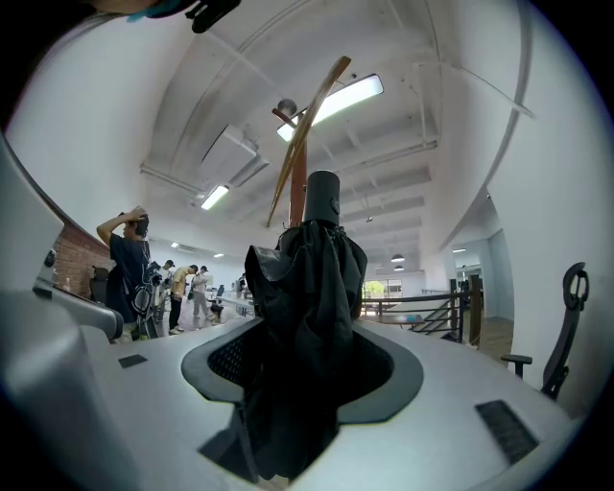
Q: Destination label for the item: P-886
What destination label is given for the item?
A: The destination label given for the item is P-886.
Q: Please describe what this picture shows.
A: A fisheye view of a bright indoor space shows a black fabric-draped object on a pale surface in the foreground, several people standing at the left, and a black office chair at the right.
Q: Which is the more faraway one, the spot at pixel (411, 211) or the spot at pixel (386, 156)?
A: The spot at pixel (411, 211).
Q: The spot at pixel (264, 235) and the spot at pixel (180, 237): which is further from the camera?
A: The spot at pixel (264, 235).
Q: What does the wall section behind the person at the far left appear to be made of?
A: Reddish-brown brick
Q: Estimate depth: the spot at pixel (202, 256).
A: Roughly 12.6 feet.
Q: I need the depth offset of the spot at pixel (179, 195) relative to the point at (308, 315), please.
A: Roughly 8.2 feet.
